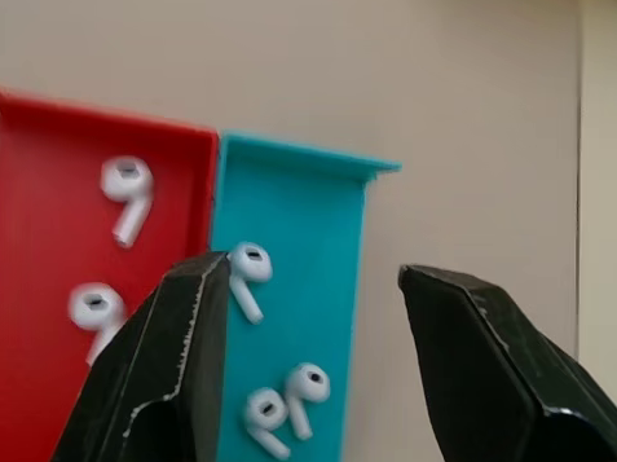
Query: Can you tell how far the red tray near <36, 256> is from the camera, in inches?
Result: 7.1 inches.
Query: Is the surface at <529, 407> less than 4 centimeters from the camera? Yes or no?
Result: No.
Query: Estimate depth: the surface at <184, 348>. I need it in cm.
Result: 6.5 centimeters.
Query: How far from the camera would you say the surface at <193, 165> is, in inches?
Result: 7.5 inches.
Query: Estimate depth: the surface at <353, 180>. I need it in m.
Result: 0.226 meters.
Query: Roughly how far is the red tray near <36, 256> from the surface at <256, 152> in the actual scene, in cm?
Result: 8.9 centimeters.
